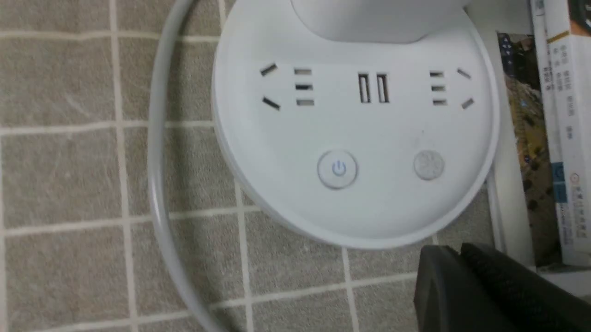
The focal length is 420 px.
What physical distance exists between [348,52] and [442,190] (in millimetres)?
78

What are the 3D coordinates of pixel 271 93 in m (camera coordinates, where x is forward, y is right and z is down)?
(0.181, -0.011, -0.034)

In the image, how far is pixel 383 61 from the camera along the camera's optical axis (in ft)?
0.653

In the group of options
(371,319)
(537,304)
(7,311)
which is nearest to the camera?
(537,304)

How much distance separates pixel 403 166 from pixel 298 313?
0.088 metres

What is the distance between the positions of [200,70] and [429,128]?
115mm

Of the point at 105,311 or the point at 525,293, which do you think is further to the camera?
the point at 105,311

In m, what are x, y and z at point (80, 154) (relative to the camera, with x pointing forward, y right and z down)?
(0.190, -0.098, -0.008)

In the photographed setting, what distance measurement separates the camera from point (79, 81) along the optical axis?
0.195 meters

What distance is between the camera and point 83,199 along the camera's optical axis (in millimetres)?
187

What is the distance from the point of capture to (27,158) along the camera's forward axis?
185 millimetres

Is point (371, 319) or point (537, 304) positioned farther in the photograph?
point (371, 319)

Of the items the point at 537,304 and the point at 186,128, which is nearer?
the point at 537,304

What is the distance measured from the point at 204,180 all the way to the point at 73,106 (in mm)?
68

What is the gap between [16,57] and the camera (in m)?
0.191

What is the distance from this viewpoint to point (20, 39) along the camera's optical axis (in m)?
0.193

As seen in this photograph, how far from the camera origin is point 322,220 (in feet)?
0.582

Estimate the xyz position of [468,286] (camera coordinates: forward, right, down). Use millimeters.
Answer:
(94, 39, 26)

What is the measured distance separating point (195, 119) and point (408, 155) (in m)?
0.104

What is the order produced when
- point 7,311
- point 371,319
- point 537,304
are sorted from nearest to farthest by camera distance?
point 537,304
point 7,311
point 371,319

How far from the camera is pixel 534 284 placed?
0.297ft

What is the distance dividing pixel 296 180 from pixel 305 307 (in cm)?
6.9

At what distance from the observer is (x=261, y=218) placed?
0.672 ft
